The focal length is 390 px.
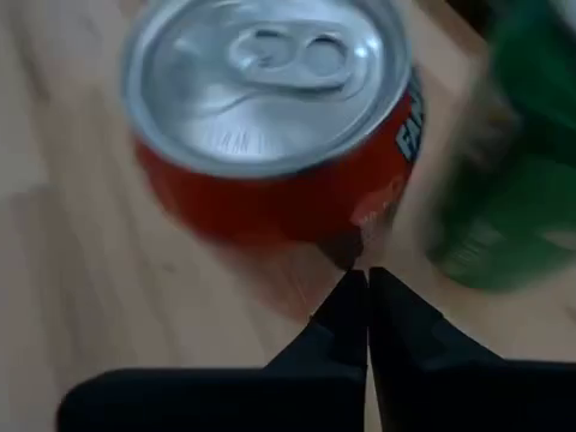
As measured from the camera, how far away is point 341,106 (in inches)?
2.57

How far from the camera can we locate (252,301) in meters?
0.175

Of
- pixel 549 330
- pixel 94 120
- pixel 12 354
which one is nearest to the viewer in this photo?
pixel 549 330

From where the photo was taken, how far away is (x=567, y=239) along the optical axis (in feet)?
0.321

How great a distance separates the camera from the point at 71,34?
25.5 cm

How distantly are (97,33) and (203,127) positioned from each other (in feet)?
0.777

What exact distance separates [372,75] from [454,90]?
165 mm

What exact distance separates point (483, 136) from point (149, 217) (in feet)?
0.512

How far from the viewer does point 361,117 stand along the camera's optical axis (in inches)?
2.54

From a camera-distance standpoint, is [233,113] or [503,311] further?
[503,311]

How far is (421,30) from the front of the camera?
22.6cm

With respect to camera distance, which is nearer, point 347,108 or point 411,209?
point 347,108

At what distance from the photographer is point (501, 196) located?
0.338 feet

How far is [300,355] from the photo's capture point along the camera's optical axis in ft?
0.198

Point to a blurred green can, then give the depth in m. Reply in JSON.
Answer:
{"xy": [575, 143], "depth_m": 0.074}

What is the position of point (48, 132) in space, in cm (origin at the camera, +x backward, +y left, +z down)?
(-22.6, 13.3, -4.7)

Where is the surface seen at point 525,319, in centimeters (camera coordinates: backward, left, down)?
(-15.7, -10.1, 4.4)

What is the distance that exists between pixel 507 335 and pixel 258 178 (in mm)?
145

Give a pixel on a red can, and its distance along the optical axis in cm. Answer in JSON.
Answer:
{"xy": [280, 114], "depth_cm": 6.6}
